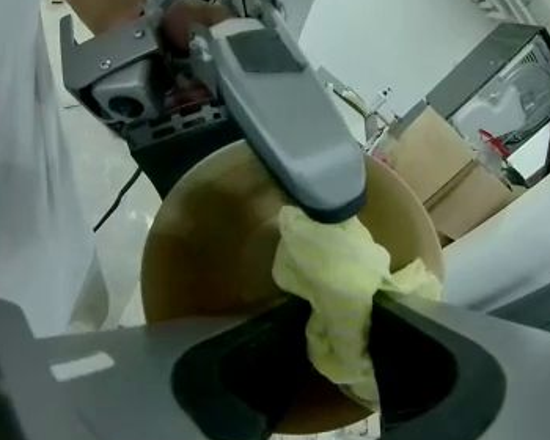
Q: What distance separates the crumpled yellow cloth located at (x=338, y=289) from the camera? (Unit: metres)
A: Seen from the camera, the crumpled yellow cloth located at (x=338, y=289) lies at a depth of 0.072 m.
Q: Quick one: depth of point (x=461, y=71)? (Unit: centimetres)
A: The camera sees point (x=461, y=71) at a depth of 105.3 cm.
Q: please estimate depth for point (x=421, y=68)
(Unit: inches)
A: Relative to the camera, point (x=421, y=68) sits at a depth of 84.0 in.
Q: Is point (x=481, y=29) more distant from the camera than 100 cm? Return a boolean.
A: true
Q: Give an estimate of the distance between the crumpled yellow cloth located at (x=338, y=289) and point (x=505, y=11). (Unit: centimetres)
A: The vector from the crumpled yellow cloth located at (x=338, y=289) to point (x=505, y=11) has a length of 348.5 cm.
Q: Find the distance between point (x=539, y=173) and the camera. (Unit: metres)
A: Point (x=539, y=173) appears at a camera distance of 1.519 m.
